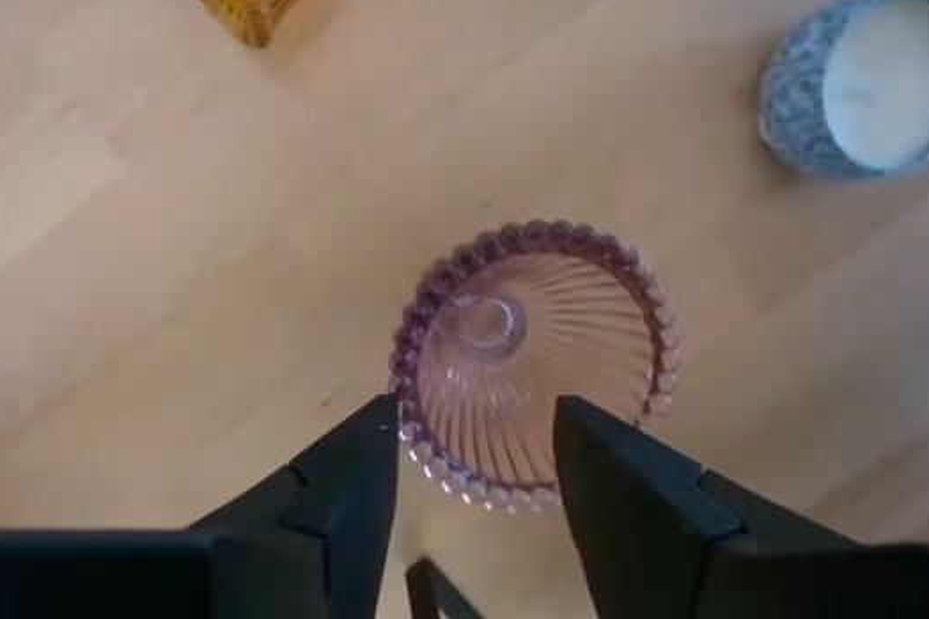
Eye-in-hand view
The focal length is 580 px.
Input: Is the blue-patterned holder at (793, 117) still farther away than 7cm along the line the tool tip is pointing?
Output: yes
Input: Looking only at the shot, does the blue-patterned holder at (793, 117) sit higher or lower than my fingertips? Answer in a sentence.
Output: The blue-patterned holder at (793, 117) is higher in the shot.
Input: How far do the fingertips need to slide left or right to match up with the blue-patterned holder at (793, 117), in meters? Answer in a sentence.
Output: To line the gripper up with the blue-patterned holder at (793, 117), it needs to move 0.115m right.
